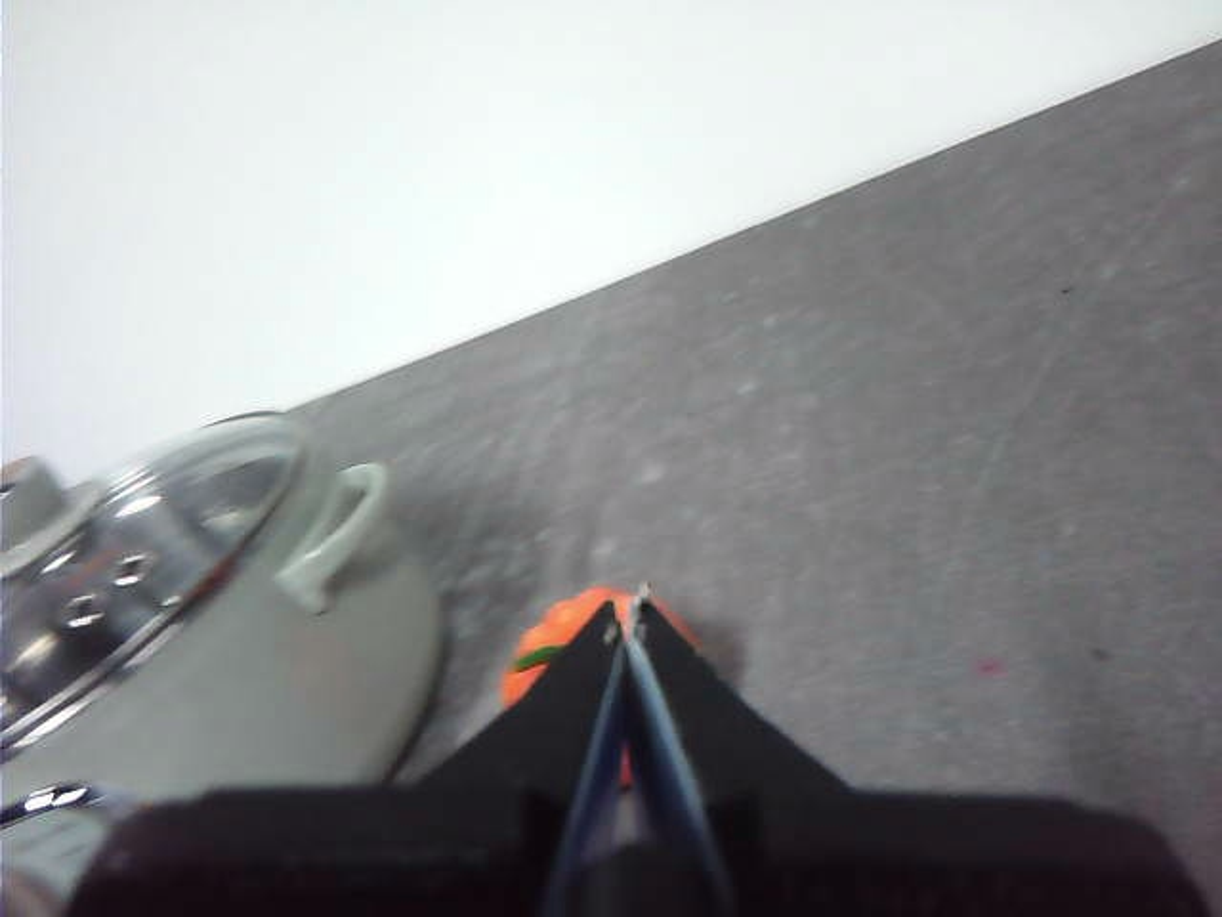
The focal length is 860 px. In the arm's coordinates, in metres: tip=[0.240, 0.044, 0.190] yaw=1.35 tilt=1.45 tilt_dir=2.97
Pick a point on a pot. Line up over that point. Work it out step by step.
Pot: at (247, 669)
Spot straight below the gripper: below the picture
Error right in the picture: about -0.192 m
Error up in the picture: about 0.149 m
Picture right, in the arm's axes = (cos(yaw), sin(yaw)) = (cos(1.35), sin(1.35)) = (0.219, 0.976)
Picture up, in the arm's axes = (-sin(yaw), cos(yaw)) = (-0.976, 0.219)
Move = error right * picture right + error up * picture up = -0.192 * (0.219, 0.976) + 0.149 * (-0.976, 0.219) = (-0.187, -0.155) m
Target = tip + move = (0.240, 0.044) + (-0.187, -0.155) = (0.053, -0.111) m
Distance to move = sqrt((-0.187)^2 + (-0.155)^2) = 0.243 m
Lined up already (within 0.02 m)? 0.243 >= 0.02, so no
